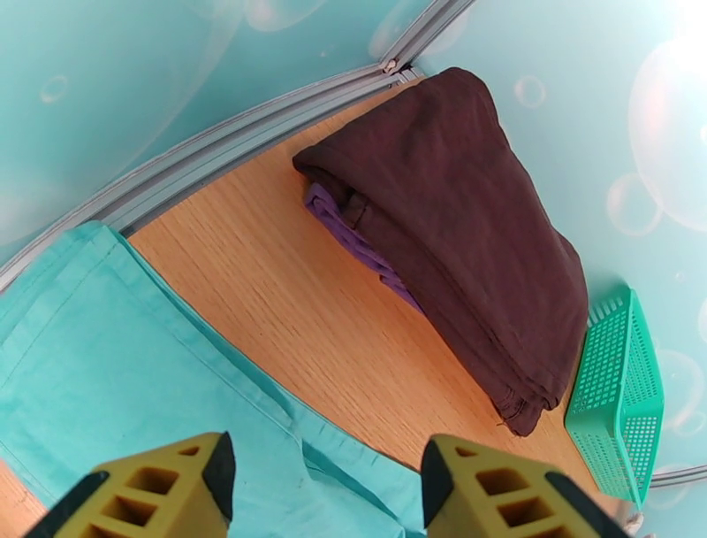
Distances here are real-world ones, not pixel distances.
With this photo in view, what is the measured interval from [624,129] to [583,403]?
37.9 centimetres

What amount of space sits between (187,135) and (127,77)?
5.25 inches

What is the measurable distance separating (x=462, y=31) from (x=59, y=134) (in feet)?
1.673

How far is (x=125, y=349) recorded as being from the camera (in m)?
0.203

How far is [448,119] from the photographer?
348 mm

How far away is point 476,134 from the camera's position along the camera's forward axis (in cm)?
36.3

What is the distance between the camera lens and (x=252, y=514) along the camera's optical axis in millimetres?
208

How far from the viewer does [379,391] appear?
0.942ft

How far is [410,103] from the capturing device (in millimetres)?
349

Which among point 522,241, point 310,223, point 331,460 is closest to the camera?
point 331,460

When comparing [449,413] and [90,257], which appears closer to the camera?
[90,257]

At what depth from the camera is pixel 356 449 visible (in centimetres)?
26.0

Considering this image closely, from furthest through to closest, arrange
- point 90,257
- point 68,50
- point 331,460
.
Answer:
point 331,460 > point 90,257 > point 68,50

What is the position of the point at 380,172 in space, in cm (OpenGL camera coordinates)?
(4.0, 8.0, -29.7)

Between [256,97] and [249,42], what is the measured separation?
102 millimetres

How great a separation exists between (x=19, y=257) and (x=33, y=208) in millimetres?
52

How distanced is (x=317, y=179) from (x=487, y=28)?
36.7 centimetres

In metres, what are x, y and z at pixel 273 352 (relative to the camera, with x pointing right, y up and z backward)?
(-0.040, -0.057, -0.256)

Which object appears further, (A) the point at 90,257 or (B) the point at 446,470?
(A) the point at 90,257

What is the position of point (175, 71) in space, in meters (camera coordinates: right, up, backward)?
(-0.112, 0.143, -0.220)

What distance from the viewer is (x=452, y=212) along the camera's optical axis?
1.033 feet

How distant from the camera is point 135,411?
0.194 metres
